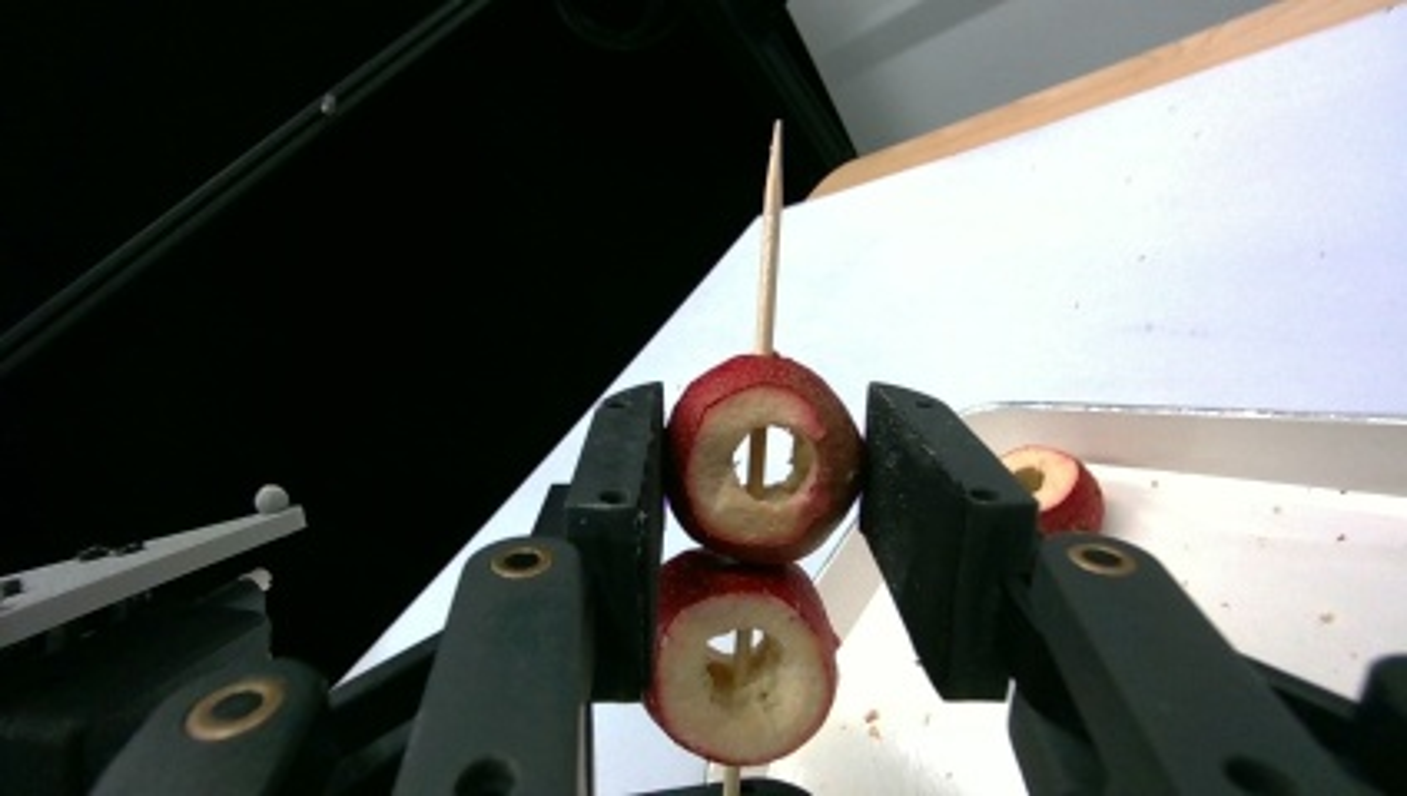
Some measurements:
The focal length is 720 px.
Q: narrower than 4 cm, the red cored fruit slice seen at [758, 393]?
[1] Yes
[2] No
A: [1]
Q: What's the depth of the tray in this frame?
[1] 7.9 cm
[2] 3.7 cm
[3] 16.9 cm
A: [3]
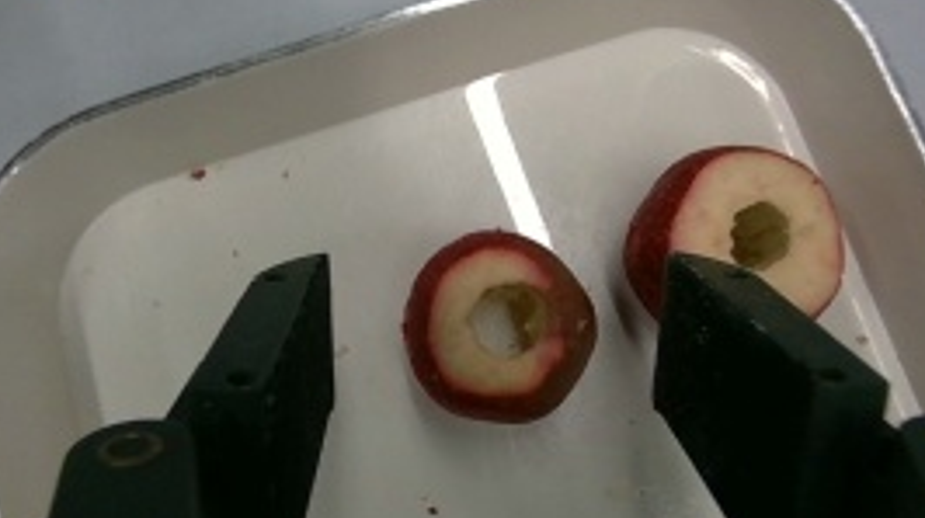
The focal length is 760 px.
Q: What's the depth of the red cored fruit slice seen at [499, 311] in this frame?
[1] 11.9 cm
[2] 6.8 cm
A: [1]
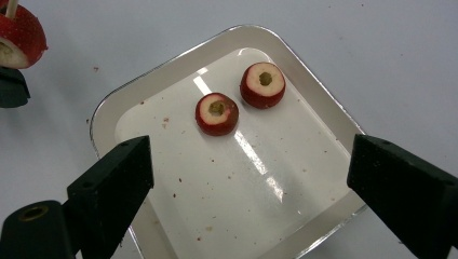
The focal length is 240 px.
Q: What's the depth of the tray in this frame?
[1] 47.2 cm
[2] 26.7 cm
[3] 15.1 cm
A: [3]
